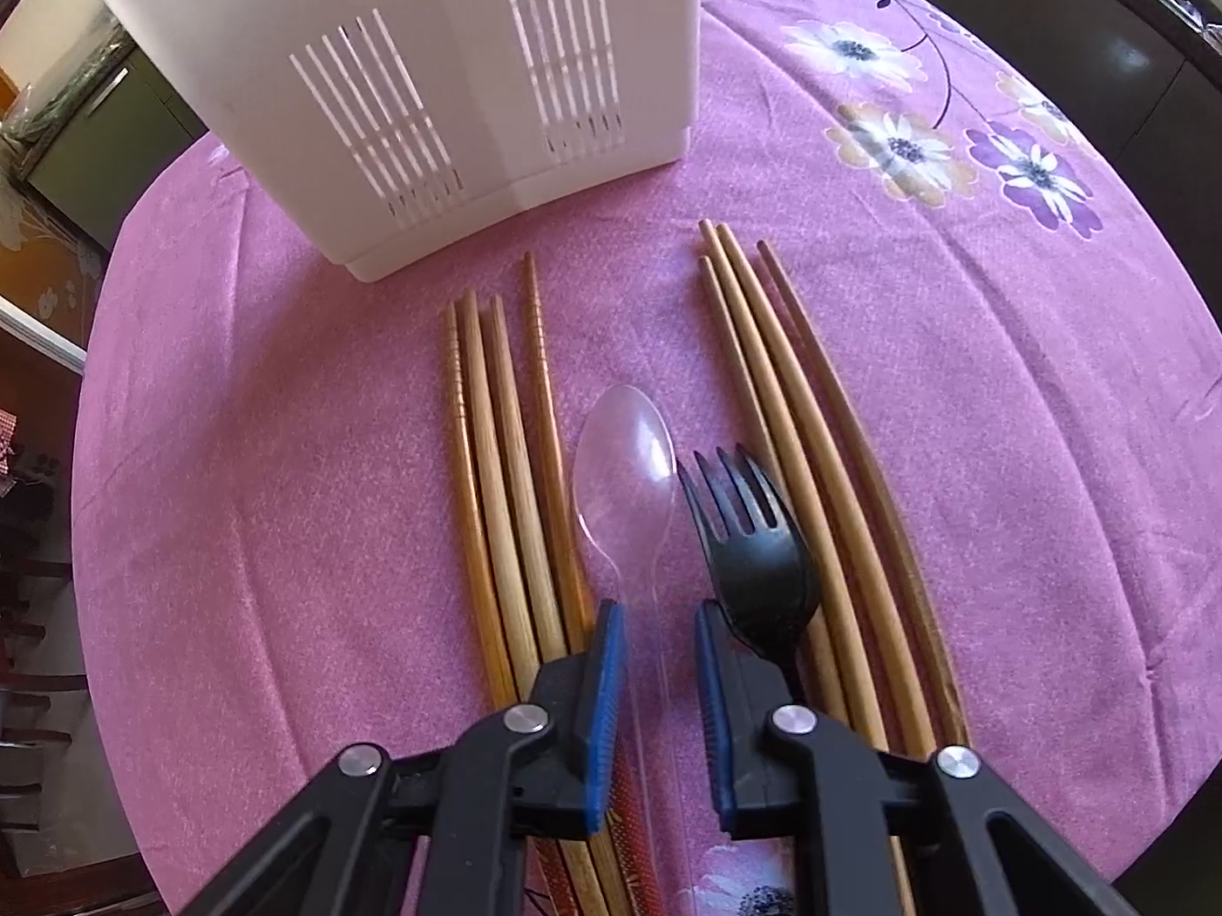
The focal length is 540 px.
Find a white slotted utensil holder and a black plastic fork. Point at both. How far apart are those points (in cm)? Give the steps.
White slotted utensil holder: at (417, 82), depth ≈ 9.7 cm
Black plastic fork: at (760, 566), depth ≈ 12.7 cm
Gap in the image plane ≈ 14.9 cm
Depth gap = 12.7 − 9.7 = 3.0 cm
Straight-line distance = √(gap in the image plane² + depth gap²) = √(14.9² + 3.0²) = 15.2 cm
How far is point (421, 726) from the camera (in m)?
0.129
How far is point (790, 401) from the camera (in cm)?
14.5
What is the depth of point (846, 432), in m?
0.141
